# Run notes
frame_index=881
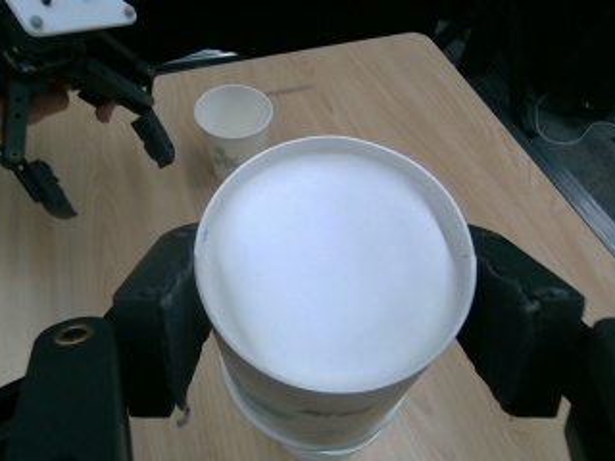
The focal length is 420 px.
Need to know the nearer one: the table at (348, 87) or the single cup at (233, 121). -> From the camera's viewpoint, the closer of the table at (348, 87) and the single cup at (233, 121) is the single cup.
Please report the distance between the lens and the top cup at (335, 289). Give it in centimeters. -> From the lens, the top cup at (335, 289) is about 8.4 cm away.
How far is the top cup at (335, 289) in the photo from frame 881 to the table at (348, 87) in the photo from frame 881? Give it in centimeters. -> The distance from the top cup at (335, 289) in the photo from frame 881 to the table at (348, 87) in the photo from frame 881 is 49.0 cm.
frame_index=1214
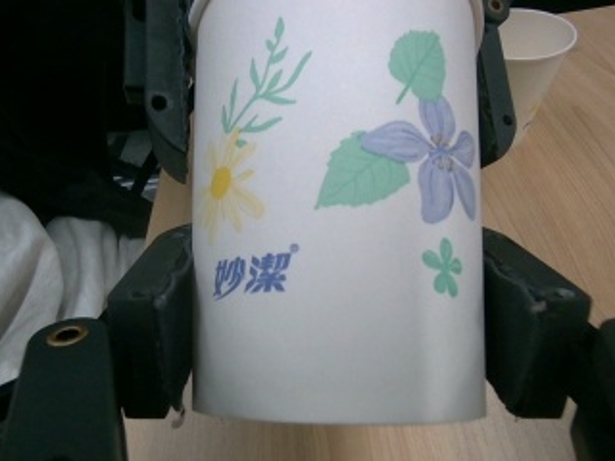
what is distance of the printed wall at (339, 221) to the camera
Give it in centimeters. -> In this image, the depth of the printed wall at (339, 221) is roughly 6.7 cm.
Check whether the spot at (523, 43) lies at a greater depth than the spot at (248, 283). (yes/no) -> yes
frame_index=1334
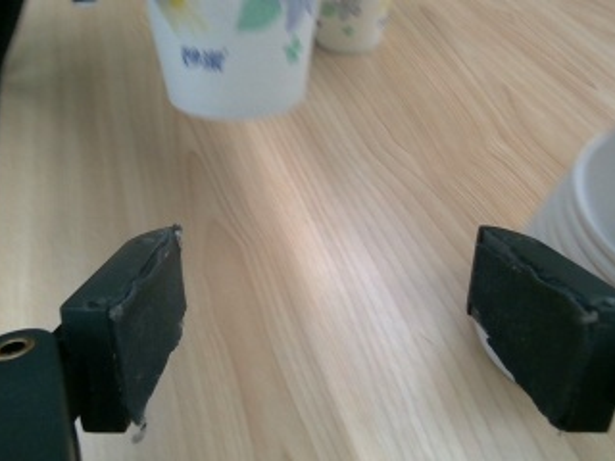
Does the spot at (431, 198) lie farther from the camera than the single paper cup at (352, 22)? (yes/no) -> no
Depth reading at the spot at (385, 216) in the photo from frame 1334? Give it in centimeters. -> From the lens, the spot at (385, 216) in the photo from frame 1334 is about 23.8 cm away.
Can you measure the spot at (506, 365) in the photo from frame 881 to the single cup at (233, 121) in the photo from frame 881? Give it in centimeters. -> The 3D distance between the spot at (506, 365) in the photo from frame 881 and the single cup at (233, 121) in the photo from frame 881 comes to 39.4 cm.
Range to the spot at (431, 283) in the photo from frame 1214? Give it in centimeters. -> Along the camera's viewing axis, the spot at (431, 283) in the photo from frame 1214 is 6.9 cm out.
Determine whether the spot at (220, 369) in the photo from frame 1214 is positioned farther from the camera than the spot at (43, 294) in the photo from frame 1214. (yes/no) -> no
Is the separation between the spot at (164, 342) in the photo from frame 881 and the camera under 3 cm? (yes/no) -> no
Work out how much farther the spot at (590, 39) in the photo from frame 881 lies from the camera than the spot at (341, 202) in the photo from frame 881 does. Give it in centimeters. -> How much farther the spot at (590, 39) in the photo from frame 881 is than the spot at (341, 202) in the photo from frame 881 from the camera: 121.7 cm.
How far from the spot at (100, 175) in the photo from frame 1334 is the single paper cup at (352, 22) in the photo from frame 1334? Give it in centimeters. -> In the real scene, the single paper cup at (352, 22) in the photo from frame 1334 and the spot at (100, 175) in the photo from frame 1334 are separated by 20.3 cm, point to point.
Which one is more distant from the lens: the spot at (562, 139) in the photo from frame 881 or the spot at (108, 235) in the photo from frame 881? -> Depth comparison of the spot at (562, 139) in the photo from frame 881 and the spot at (108, 235) in the photo from frame 881: the farther is the spot at (562, 139) in the photo from frame 881.
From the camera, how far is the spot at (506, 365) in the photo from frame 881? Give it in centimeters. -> The estimated depth of the spot at (506, 365) in the photo from frame 881 from the camera is 7.6 cm.
